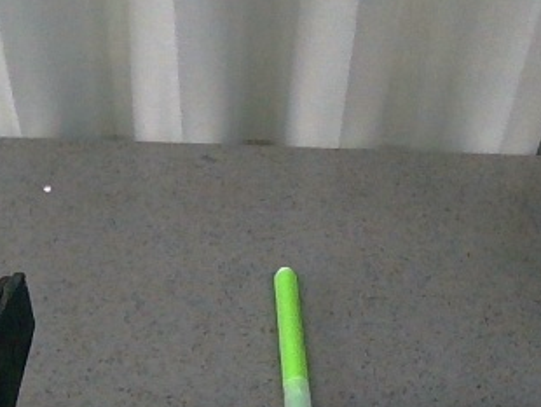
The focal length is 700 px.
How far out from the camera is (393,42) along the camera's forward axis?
617mm

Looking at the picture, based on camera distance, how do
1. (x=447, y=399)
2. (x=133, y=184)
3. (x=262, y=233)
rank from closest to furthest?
(x=447, y=399)
(x=262, y=233)
(x=133, y=184)

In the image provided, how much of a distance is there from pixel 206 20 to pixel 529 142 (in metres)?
0.329

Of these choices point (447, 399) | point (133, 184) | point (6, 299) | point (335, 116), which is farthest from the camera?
point (335, 116)

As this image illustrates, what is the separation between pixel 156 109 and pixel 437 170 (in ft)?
0.866

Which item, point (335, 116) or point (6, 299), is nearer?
point (6, 299)

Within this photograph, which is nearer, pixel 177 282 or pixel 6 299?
pixel 6 299

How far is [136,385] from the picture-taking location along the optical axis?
16.60 inches

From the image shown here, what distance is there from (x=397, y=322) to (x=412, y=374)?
4.5cm

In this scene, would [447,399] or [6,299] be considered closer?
[6,299]

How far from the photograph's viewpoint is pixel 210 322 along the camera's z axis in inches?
18.41

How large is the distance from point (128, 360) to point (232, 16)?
0.309 metres

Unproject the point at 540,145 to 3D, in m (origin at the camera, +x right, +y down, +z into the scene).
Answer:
(0.268, -0.058, 0.700)

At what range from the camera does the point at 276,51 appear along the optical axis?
2.082ft

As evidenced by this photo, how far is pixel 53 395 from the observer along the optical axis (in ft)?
1.345

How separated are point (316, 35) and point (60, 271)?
0.288 m

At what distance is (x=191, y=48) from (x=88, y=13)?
0.343ft

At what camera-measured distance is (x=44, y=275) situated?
495 millimetres

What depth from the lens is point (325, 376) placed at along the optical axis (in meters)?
0.437

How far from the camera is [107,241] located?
0.529 meters

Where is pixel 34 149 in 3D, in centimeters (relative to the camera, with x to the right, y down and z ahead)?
(-21.8, -5.0, 63.1)

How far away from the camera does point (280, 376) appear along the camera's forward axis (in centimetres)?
43.4

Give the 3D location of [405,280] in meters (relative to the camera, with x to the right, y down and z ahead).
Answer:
(0.098, 0.055, 0.515)
